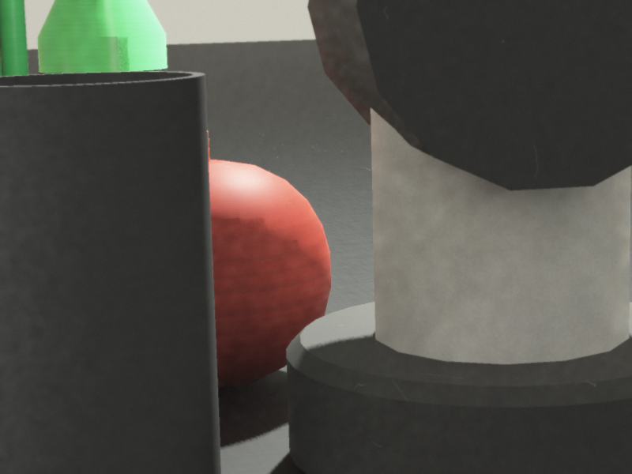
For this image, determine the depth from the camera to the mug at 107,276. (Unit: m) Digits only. 0.331
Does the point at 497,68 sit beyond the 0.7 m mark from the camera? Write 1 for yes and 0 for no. 0
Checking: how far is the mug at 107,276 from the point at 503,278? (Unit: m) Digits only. 0.097
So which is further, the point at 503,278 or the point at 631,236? point at 631,236
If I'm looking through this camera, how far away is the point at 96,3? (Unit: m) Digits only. 0.643
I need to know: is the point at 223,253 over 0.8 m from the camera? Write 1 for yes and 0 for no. 0
